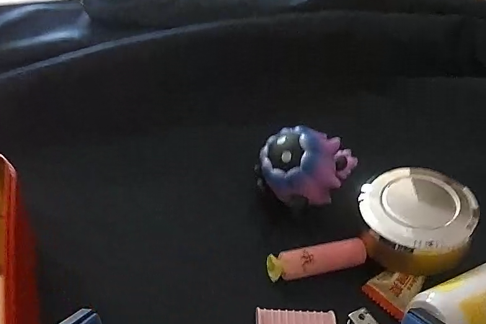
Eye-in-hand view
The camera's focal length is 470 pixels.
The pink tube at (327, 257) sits 26.5 centimeters from the camera.
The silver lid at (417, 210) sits 26.7 centimeters from the camera.
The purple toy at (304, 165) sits 27.3 centimeters from the camera.
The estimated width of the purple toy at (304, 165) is 5.3 centimeters.
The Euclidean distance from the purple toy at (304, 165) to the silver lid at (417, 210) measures 7.4 centimeters.
